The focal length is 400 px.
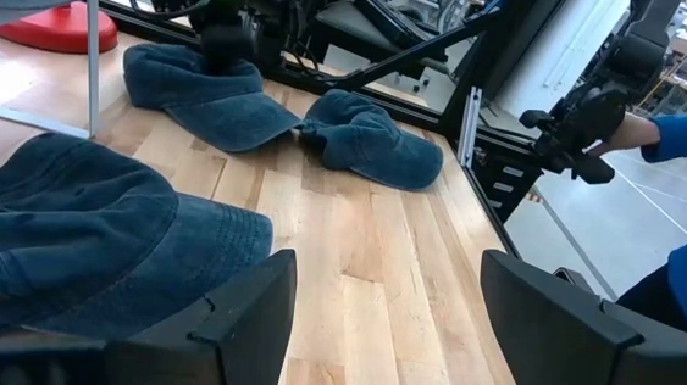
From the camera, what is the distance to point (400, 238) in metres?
0.452

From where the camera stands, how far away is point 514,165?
0.815 meters

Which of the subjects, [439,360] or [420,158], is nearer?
[439,360]

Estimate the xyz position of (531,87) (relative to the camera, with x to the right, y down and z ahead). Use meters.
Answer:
(2.351, -1.320, 4.863)

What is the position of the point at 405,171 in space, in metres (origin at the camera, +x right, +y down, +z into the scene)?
(0.087, -0.030, 0.548)

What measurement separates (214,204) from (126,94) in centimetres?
26.7

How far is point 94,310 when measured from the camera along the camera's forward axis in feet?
0.810

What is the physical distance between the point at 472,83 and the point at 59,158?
64.0 centimetres

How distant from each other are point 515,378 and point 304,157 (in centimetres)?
45.3

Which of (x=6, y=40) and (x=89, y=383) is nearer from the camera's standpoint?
(x=89, y=383)

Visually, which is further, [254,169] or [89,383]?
[254,169]

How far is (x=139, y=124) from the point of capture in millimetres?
453

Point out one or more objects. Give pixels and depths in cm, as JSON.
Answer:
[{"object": "cap", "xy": [210, 95], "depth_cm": 49.0}]

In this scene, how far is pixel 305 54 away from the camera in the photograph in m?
0.835

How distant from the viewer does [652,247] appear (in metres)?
3.125

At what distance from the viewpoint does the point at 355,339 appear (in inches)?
12.57

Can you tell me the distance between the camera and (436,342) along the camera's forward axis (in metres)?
0.344

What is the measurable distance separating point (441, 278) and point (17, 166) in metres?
0.388
